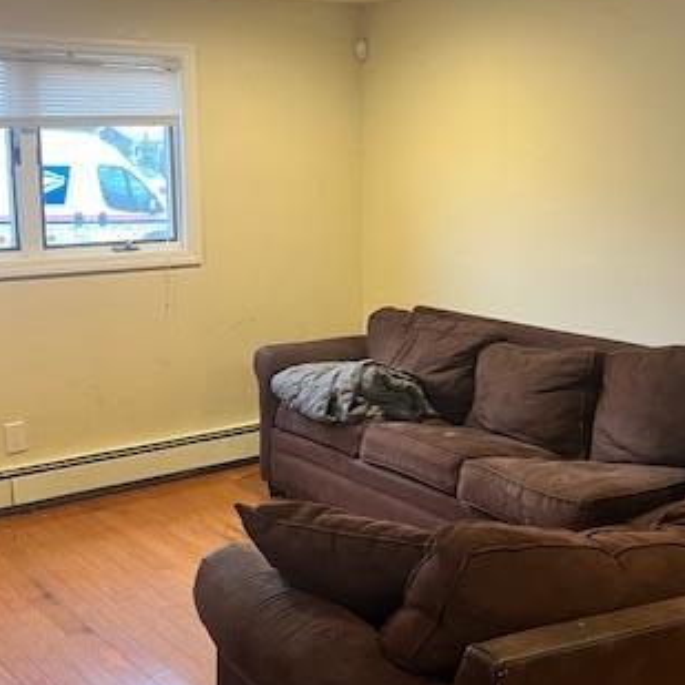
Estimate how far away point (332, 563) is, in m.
2.037
